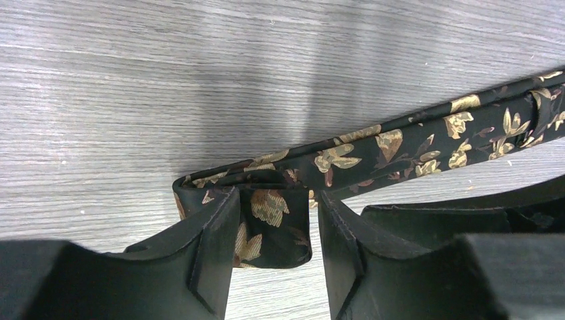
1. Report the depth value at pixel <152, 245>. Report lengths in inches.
around 2.9 inches
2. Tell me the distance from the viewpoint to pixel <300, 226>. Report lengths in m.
around 0.147 metres
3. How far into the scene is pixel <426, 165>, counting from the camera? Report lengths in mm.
around 223 millimetres
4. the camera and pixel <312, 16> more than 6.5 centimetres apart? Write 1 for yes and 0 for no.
1
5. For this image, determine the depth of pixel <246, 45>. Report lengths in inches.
around 6.0 inches
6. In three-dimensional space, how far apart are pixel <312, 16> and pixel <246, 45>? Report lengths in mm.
around 40 millimetres
